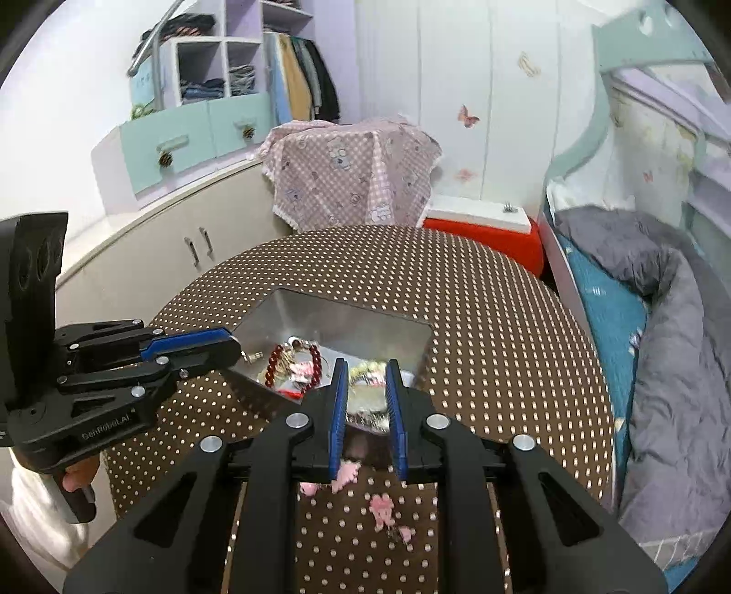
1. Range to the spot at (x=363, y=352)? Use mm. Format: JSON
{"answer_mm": 245}
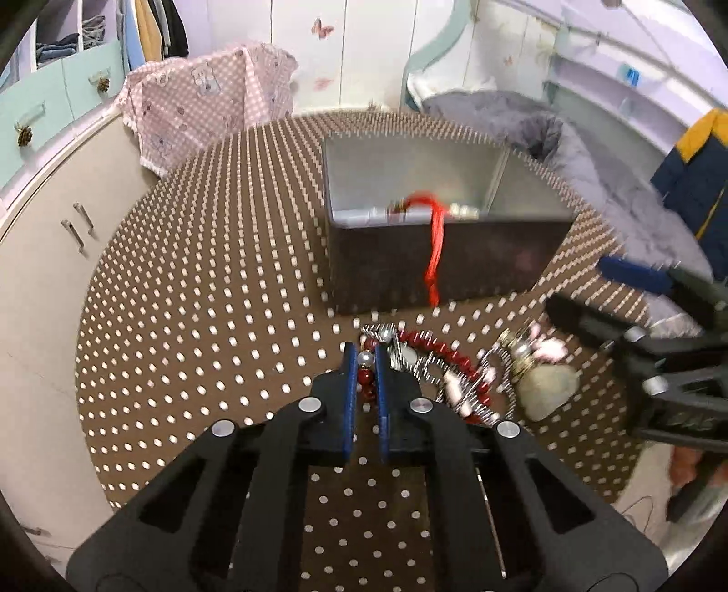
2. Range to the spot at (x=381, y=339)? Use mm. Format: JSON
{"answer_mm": 142}
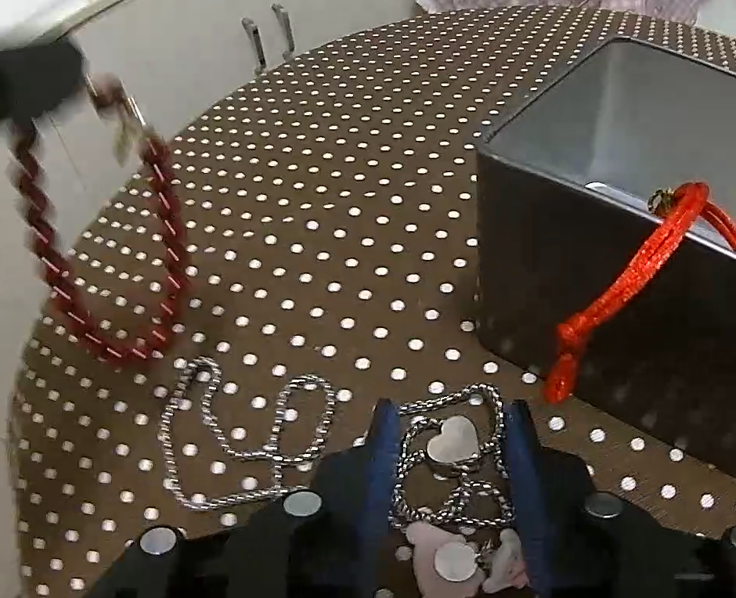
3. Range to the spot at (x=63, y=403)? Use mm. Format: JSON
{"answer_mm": 151}
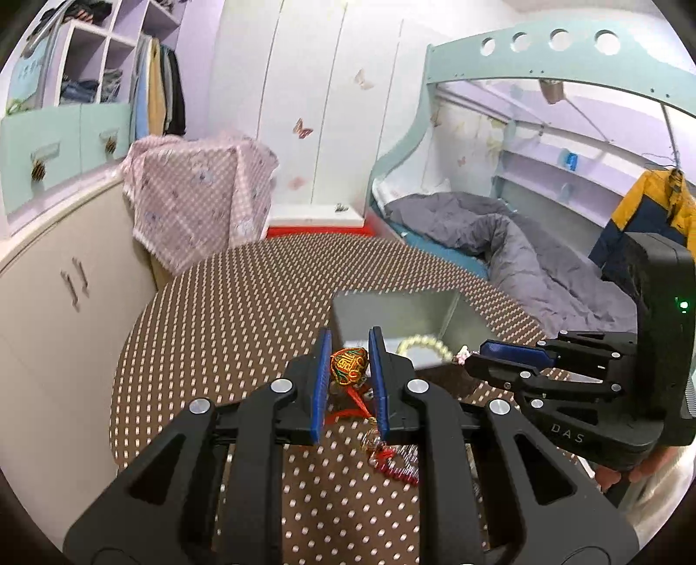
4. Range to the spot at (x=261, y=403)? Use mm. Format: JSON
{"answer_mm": 68}
